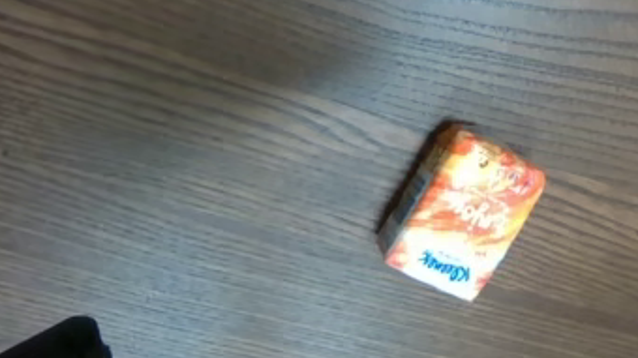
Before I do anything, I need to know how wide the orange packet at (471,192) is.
5.6 centimeters
